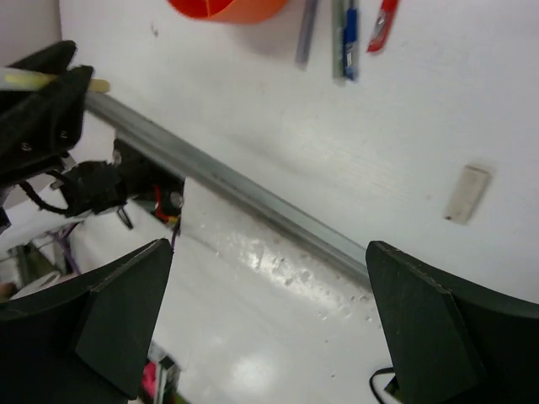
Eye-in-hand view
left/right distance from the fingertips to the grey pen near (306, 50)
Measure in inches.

1.6 inches to the right

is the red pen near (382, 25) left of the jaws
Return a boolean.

false

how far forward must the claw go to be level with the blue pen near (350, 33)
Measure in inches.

9.9 inches

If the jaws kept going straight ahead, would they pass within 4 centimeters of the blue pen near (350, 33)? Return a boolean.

false

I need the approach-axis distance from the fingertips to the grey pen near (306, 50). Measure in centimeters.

27.7 centimeters

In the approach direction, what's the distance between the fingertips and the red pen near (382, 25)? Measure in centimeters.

24.1 centimeters

